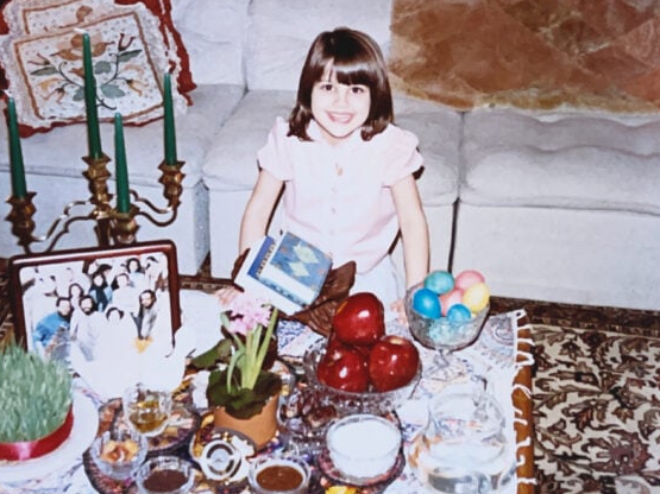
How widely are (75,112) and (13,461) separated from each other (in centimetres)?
182

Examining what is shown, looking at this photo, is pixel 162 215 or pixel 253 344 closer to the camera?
pixel 253 344

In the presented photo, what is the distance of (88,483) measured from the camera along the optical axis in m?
1.68

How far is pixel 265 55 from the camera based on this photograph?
3621 mm

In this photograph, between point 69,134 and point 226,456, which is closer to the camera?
point 226,456

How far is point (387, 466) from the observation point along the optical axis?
5.60ft

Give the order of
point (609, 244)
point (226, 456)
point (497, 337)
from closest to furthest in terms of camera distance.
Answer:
point (226, 456)
point (497, 337)
point (609, 244)

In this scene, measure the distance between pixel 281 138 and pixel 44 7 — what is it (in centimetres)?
137

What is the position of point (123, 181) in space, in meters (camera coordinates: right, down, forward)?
(-0.33, -0.11, 1.67)

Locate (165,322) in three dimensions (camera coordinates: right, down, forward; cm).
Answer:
(-31, 14, 198)

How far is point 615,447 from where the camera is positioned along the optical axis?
2658 millimetres

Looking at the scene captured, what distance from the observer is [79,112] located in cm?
331

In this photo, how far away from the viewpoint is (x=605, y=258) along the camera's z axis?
317 cm

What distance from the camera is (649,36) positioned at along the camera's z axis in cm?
346

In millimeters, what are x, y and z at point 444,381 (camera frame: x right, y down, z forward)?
(215, 254, 1957)

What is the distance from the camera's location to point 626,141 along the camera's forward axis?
3270 mm

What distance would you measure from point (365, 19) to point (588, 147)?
2.96 ft

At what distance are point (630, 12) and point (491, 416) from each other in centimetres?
215

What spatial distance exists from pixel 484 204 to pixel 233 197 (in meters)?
0.77

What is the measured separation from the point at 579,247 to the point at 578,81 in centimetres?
64

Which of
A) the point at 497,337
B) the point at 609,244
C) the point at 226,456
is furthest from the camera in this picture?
the point at 609,244

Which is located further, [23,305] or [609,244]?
[609,244]

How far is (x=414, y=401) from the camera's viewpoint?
1.90m
